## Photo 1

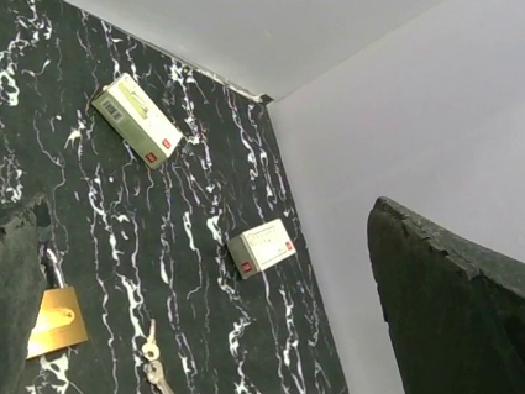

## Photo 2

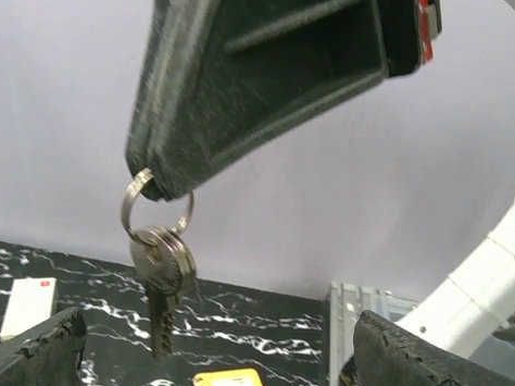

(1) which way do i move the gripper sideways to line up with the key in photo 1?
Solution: left
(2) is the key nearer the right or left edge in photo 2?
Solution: left
